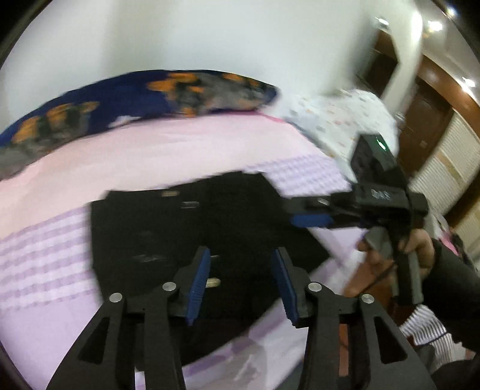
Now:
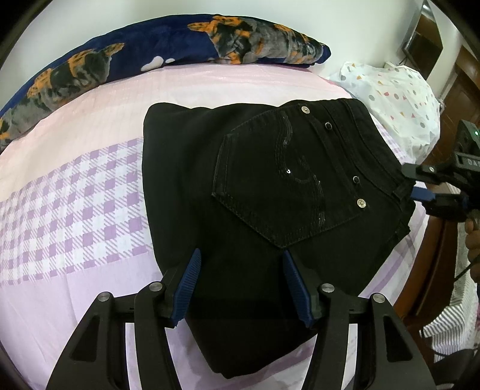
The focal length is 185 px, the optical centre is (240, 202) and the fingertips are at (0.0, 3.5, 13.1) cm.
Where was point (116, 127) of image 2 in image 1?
[94, 186]
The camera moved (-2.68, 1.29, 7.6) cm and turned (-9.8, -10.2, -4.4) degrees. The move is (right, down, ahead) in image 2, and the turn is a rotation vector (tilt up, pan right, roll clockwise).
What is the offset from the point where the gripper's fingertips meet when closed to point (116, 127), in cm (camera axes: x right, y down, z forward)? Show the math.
In image 1: (94, 186)
Lens distortion: too large to triangulate
Depth ≈ 19.0 cm
Right of the camera ≈ -16.5 cm
Down from the camera ≈ -10.0 cm
From the fingertips = (right, down, depth) - fingertips = (-16.5, -10.0, 19.0) - (0.0, 3.5, 13.1) = (-16.5, -13.5, 5.9) cm
Between the fingers? no
